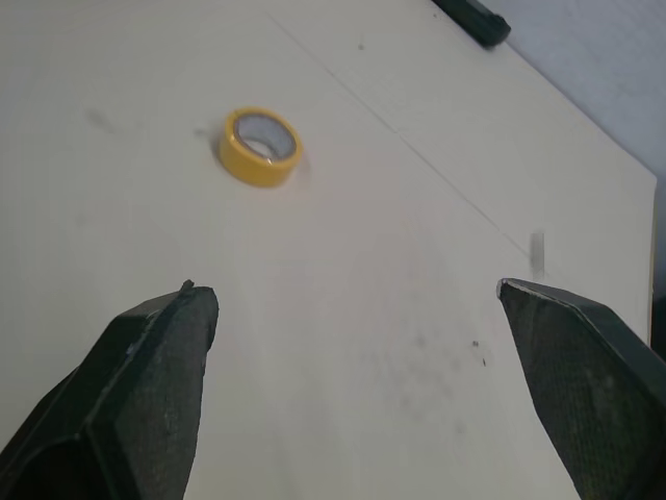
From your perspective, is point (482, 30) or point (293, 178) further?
point (482, 30)

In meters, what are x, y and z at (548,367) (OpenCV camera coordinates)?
(0.042, 0.023, 0.080)

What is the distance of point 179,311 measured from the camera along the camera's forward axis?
0.256 ft

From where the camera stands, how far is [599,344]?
0.066 metres

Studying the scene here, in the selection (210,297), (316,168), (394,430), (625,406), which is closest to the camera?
(625,406)

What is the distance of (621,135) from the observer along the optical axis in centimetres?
67.2

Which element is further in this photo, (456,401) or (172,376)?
(456,401)

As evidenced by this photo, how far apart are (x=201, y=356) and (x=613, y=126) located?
31.00 inches

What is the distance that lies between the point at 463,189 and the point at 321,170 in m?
0.147

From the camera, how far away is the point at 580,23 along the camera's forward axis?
62.1 cm

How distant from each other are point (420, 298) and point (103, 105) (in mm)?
217

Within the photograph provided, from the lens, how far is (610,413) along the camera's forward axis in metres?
0.063

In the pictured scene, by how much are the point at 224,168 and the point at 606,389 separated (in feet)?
0.733

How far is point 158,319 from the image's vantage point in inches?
2.86

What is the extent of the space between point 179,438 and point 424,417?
0.573 feet

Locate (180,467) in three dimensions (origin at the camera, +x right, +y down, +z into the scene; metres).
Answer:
(-0.027, 0.039, 0.072)

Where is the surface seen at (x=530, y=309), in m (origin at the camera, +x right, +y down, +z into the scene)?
(0.042, 0.014, 0.089)

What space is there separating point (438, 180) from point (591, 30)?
0.477 m

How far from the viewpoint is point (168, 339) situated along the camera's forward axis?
0.070m

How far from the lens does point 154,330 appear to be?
0.069 meters

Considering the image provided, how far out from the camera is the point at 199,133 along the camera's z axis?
25.4 centimetres

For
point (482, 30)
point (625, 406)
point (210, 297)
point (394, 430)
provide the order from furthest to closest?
point (482, 30) → point (394, 430) → point (210, 297) → point (625, 406)

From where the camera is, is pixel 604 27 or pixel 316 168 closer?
pixel 316 168
